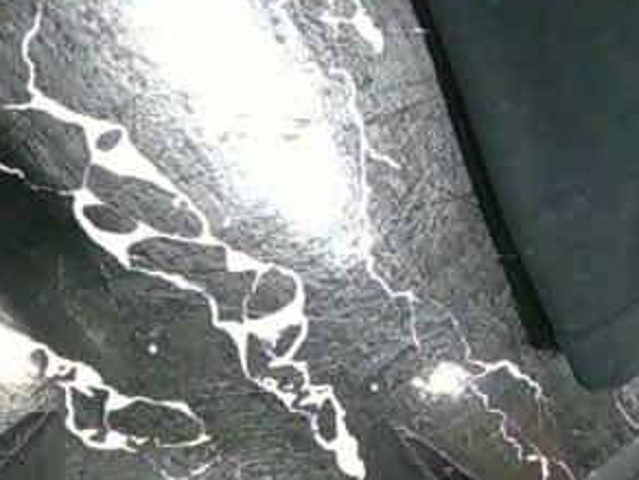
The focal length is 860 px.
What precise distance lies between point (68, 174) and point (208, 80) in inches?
1.63

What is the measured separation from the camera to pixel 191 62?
210 millimetres

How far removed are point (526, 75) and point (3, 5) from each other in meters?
0.14

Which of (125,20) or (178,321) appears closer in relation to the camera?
(125,20)

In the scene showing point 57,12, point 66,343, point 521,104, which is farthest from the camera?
point 521,104

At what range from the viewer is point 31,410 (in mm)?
219

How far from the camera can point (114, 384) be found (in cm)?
22.6

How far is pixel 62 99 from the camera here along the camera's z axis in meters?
0.20

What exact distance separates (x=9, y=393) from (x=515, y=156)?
15.4 cm

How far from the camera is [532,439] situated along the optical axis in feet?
0.95

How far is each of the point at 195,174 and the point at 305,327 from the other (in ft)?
0.18

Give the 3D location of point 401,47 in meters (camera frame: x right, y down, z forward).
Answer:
(0.020, -0.049, 0.231)

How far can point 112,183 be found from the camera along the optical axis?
0.691 ft

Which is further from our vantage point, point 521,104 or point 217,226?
point 521,104

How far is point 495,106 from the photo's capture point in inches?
9.55

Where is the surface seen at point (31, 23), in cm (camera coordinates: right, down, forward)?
(-6.5, -4.9, 19.3)

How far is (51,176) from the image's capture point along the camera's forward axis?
0.670 ft

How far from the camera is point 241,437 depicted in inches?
9.72

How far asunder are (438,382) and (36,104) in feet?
0.48

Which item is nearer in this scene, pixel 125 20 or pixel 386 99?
pixel 125 20

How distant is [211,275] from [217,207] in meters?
0.02

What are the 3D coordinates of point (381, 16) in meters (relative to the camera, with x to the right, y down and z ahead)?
(0.015, -0.056, 0.226)

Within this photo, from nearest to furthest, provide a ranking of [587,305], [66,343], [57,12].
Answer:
[57,12]
[66,343]
[587,305]
